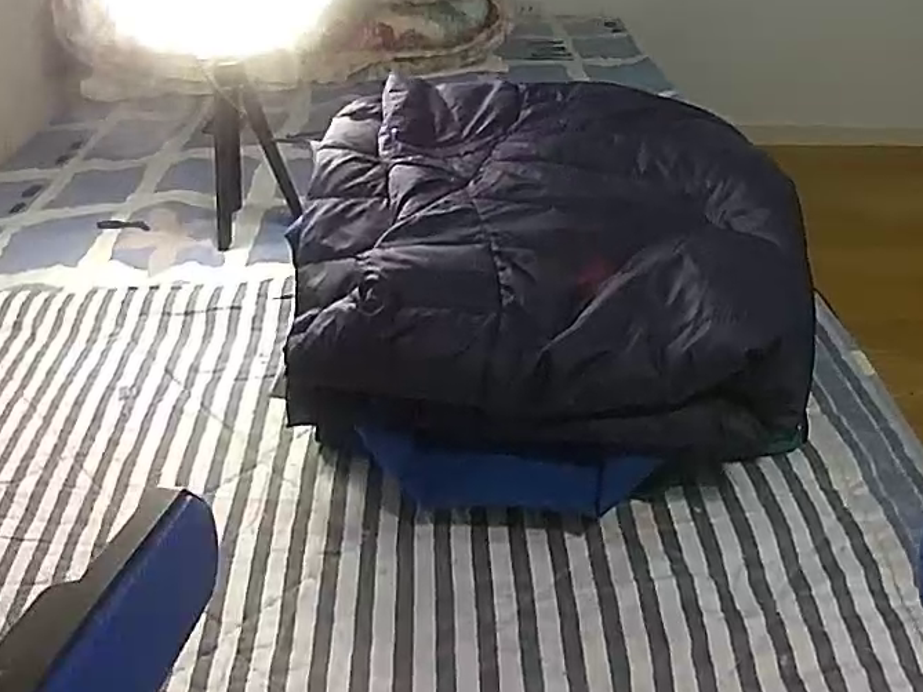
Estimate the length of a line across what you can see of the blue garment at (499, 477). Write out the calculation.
Real size ≈ 15.0 cm
Endpoints: (366, 459), (633, 496)
Size in pixels = √((633 − 366)² + (496 − 459)²) = 270 px
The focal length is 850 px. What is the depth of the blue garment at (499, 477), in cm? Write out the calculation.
Depth = focal length × real size ÷ size in pixels = 850 × 15.0 ÷ 270 = 47.2 cm
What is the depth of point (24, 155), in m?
1.01
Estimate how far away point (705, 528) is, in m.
0.48
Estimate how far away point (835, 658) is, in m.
0.39
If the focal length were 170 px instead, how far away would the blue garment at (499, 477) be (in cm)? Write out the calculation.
Depth = focal length × real size ÷ size in pixels = 170 × 15.0 ÷ 270 = 9.4 cm
